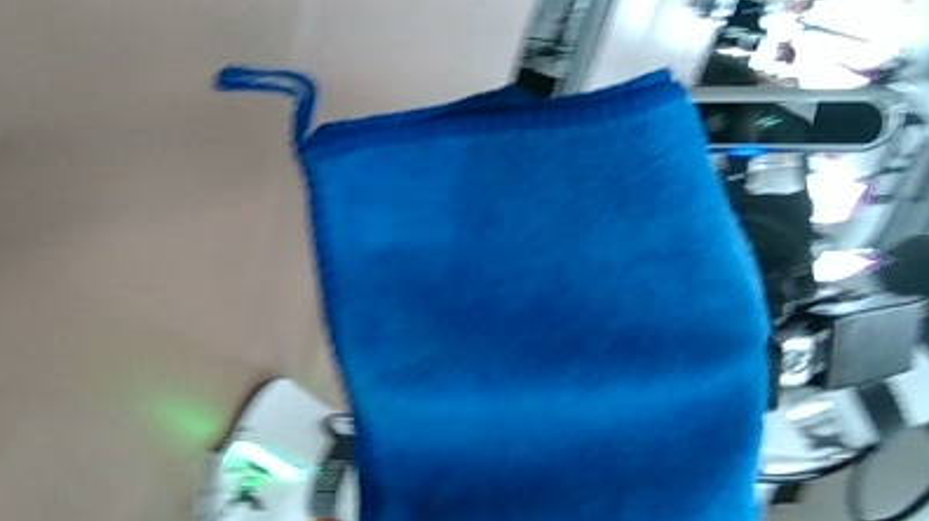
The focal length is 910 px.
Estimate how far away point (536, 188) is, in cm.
20.9
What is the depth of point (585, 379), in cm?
21.4
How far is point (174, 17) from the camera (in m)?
0.699
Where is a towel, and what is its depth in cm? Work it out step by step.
Location: (531, 317)
Endpoints: (324, 318), (768, 323)
Apparent size = √((768 − 324)² + (323 − 318)²) = 444 px
Real size ≈ 10.4 cm
Distance from the camera = focal length × real size ÷ apparent size = 910 × 10.4 ÷ 444 = 21.3 cm
